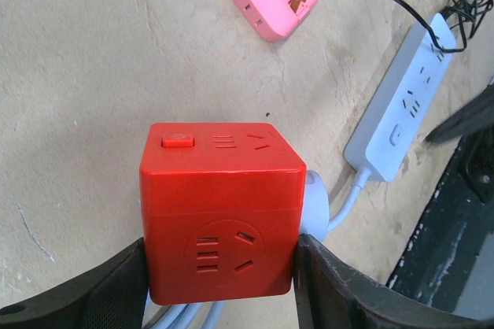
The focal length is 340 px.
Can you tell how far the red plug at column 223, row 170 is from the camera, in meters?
0.114 m
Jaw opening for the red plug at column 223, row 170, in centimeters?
5.7 cm
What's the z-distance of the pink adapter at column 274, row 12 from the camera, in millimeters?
236 mm
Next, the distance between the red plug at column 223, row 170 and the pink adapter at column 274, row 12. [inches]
6.7 in
